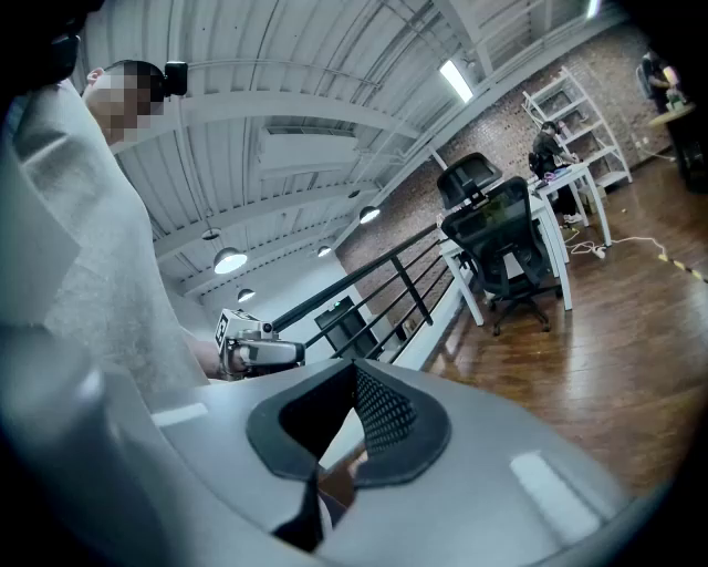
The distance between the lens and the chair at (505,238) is 0.73m.
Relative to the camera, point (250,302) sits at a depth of 5.12m.
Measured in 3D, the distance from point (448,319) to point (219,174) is 3.31m.
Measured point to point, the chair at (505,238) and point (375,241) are 5.00m apart.
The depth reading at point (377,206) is 4.91m.
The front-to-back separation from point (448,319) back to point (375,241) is 3.99m.
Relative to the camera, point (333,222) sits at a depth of 5.71m.
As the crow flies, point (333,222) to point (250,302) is 4.03m.
